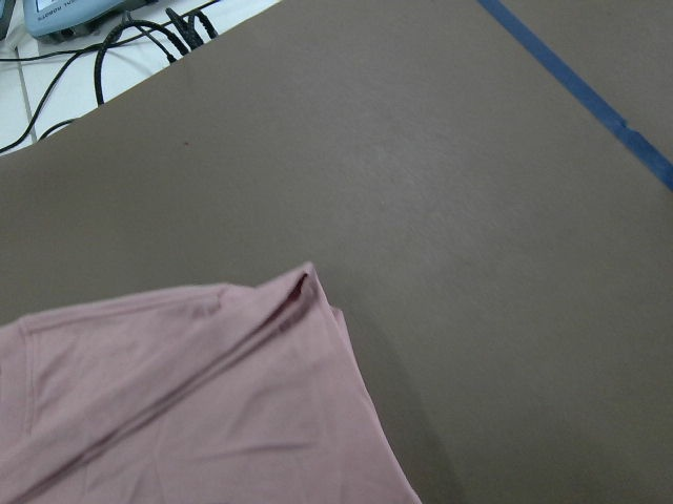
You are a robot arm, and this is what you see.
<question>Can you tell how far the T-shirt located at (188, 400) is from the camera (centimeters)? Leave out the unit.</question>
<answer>25.2</answer>
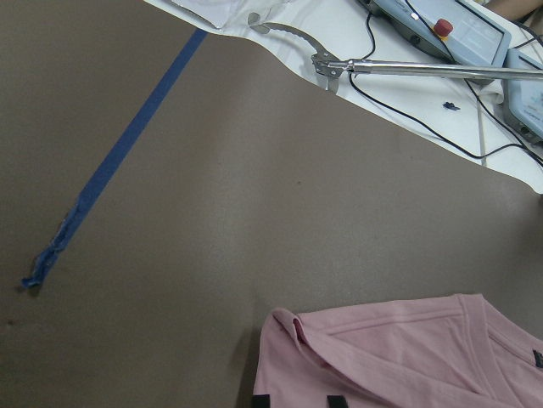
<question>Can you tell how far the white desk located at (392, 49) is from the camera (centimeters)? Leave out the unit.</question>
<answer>65.2</answer>
